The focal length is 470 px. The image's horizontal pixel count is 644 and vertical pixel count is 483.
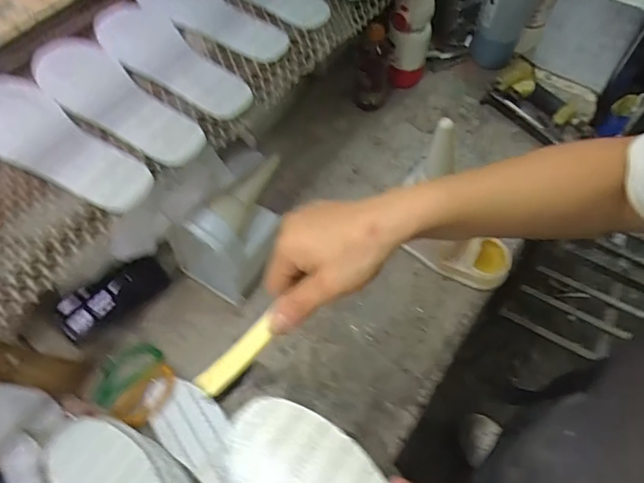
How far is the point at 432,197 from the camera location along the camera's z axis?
0.356 meters

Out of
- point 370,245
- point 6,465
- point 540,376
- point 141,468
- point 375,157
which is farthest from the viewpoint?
point 540,376

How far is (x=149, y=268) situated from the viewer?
77.0 cm

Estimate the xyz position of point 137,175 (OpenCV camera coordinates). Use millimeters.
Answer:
(-179, -66, 479)

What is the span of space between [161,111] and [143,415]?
1.325ft

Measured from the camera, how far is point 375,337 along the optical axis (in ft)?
2.371

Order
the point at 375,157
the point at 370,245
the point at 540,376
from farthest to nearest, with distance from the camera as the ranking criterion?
the point at 540,376 → the point at 375,157 → the point at 370,245

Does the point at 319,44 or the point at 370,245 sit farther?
the point at 319,44

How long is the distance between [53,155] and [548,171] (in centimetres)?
46.0

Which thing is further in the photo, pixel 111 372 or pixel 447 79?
pixel 447 79

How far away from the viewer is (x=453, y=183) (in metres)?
0.361

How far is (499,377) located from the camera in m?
1.303

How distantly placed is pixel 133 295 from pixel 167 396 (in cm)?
16.9

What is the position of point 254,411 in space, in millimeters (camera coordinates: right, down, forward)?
(-48, 124, 365)

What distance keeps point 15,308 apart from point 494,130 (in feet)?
2.593

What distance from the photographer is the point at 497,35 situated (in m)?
0.888

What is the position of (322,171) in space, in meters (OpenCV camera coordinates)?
(0.002, -0.127, 0.847)

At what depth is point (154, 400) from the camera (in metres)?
0.676

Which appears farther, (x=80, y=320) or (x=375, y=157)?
(x=375, y=157)

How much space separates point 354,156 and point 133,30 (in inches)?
15.93

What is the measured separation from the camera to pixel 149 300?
2.517 ft

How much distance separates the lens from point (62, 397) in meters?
0.683
